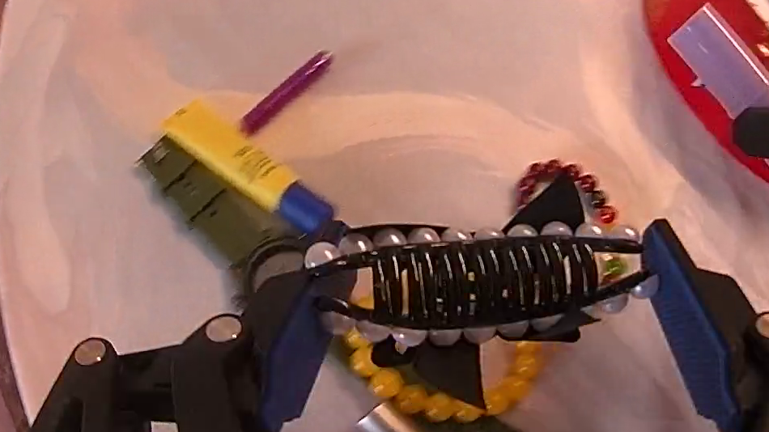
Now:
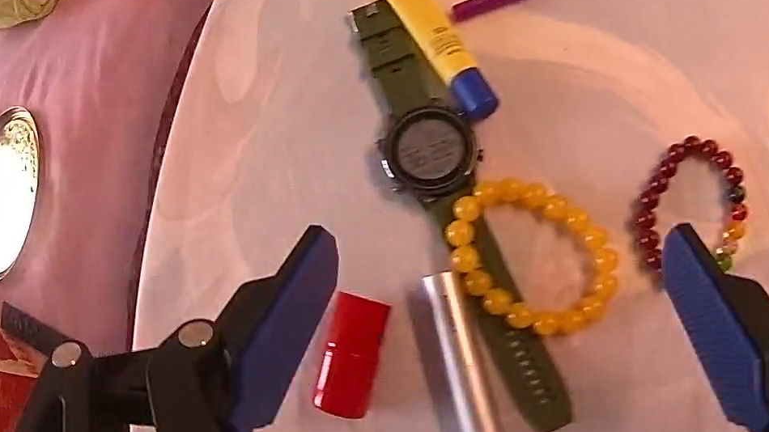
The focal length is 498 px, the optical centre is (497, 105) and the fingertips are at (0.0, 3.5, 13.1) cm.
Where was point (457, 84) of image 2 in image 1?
[285, 206]
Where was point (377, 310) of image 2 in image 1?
out of view
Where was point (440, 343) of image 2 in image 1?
out of view
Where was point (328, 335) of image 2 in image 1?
out of view
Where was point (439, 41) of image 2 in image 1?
[247, 165]
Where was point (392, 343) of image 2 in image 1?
out of view
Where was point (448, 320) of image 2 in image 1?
out of view
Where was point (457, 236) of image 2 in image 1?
[366, 365]
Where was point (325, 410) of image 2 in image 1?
out of view
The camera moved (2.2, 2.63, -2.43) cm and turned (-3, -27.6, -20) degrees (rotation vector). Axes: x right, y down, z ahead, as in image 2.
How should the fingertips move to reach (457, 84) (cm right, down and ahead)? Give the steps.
Same point in image 1: (285, 206)
Lens distortion: too large to triangulate
Depth ≈ 24.3 cm
Right of the camera = (x - centre x) * depth / focal length = (457 - 497) * 24.3 / 498 = -2.0 cm
Down from the camera = (y - centre y) * depth / focal length = (84 - 105) * 24.3 / 498 = -1.0 cm
Offset = (right, down, depth) - fingertips = (-2.0, -1.0, 24.3) - (0.0, 3.5, 13.1) = (-2.0, -4.5, 11.2) cm
If I closed now, would that point be between the fingertips? no
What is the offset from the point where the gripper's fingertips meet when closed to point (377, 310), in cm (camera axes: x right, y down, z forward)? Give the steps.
Same point in image 1: out of view, so can't triangulate
Depth ≈ 19.0 cm
Right of the camera ≈ -5.0 cm
Down from the camera ≈ 8.5 cm
Offset = (right, down, depth) - fingertips = (-5.0, 8.5, 19.0) - (0.0, 3.5, 13.1) = (-5.0, 5.0, 5.9) cm
If I closed now, would that point be between the fingertips? no
